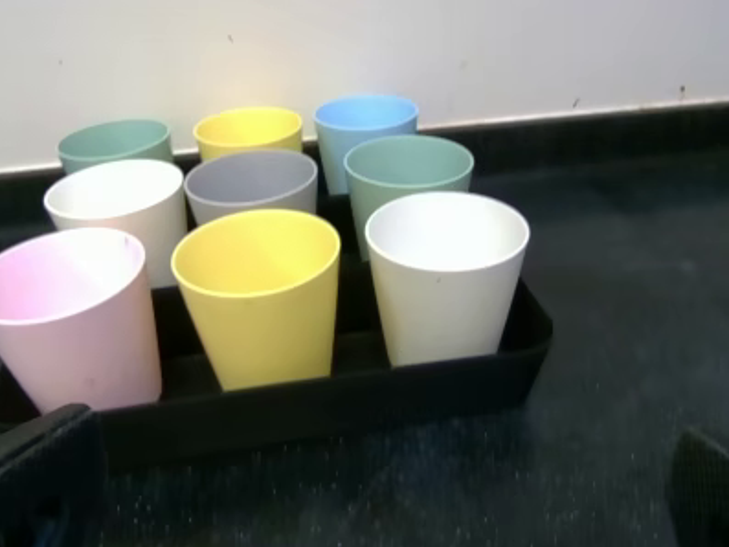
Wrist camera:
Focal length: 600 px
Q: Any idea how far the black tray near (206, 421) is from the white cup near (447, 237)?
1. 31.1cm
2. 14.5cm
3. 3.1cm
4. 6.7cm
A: 2
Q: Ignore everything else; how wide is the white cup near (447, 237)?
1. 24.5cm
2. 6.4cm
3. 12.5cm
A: 2
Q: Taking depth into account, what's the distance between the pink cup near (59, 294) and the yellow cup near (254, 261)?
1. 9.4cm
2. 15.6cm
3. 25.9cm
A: 1
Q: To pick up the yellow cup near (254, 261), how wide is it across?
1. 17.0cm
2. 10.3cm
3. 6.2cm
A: 3
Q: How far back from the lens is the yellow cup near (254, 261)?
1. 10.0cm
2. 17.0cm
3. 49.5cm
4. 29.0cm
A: 4
